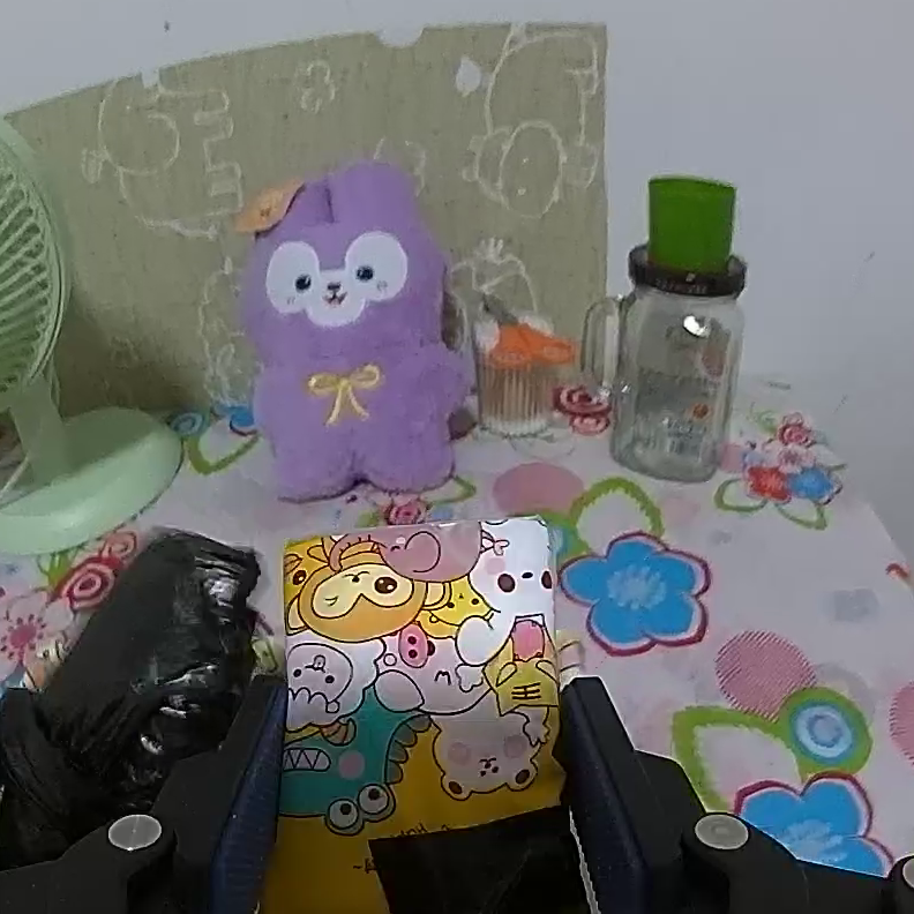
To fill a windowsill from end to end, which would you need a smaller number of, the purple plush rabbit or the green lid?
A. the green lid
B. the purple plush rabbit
B.
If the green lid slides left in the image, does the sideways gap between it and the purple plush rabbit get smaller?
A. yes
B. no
A.
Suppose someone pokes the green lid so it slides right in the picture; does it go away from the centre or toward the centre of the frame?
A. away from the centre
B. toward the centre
A.
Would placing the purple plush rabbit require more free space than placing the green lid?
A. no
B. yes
B.
